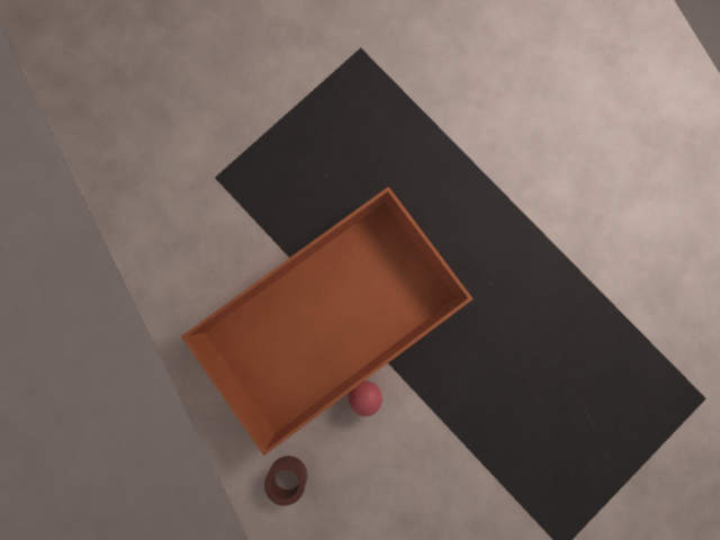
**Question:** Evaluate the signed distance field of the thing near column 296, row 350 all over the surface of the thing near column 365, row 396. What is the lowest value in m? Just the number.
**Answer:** 0.004

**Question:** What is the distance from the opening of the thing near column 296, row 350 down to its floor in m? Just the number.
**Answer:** 0.048

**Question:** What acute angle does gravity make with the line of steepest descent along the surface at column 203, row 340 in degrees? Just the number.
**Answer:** 1

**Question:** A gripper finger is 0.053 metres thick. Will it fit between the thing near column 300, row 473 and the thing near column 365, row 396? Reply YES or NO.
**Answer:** YES.

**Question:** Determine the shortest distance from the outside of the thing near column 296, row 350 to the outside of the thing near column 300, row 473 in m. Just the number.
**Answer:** 0.026

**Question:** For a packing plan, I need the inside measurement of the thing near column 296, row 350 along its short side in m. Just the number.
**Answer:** 0.150

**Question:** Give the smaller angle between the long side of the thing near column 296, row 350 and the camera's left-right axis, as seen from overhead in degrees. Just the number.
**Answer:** 36

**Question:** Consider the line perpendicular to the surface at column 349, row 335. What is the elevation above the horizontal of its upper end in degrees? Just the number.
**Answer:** 90

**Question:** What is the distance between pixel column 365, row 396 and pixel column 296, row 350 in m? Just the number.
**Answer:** 0.101

